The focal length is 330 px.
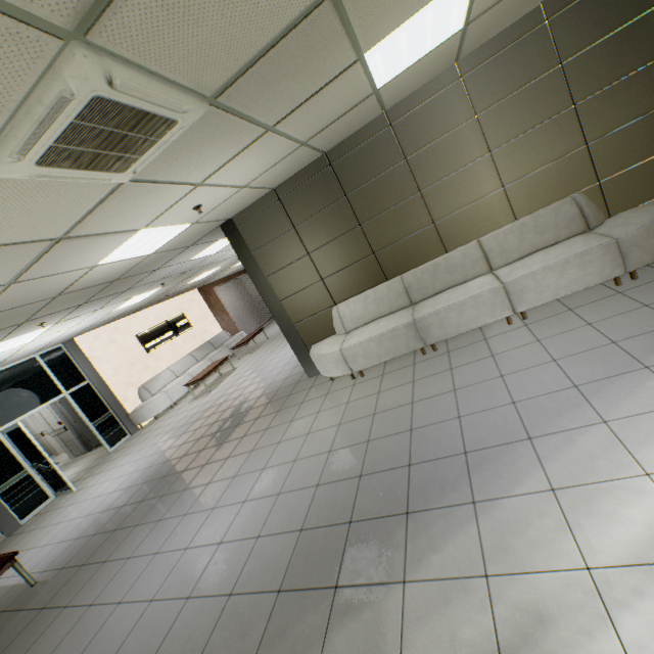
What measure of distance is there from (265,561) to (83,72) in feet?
11.3

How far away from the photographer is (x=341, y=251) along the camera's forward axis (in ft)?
17.9

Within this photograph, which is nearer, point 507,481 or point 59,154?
point 59,154

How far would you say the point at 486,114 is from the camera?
430 centimetres

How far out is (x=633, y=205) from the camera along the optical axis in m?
4.25

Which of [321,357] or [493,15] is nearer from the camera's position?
[493,15]

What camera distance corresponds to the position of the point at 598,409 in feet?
8.17

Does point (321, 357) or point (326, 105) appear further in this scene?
point (321, 357)

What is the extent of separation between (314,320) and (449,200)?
294 cm

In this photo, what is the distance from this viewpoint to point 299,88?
2750 millimetres

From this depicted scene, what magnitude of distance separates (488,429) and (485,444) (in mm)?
174

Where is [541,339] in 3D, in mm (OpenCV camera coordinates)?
(2423, 145, 3701)

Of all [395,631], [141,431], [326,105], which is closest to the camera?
[395,631]

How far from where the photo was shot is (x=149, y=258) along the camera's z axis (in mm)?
5418

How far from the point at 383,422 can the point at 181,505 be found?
298cm

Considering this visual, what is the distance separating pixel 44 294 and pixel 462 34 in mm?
5940

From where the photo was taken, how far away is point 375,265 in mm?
5383

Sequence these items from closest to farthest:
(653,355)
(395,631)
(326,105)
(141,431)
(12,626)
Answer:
(395,631), (653,355), (326,105), (12,626), (141,431)

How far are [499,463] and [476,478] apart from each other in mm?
212

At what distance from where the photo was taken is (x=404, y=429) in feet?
11.4

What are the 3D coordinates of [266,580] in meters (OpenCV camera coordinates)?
(-0.48, 2.01, 2.59)

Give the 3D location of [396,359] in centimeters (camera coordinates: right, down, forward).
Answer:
(111, 51, 520)

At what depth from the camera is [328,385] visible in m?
5.63
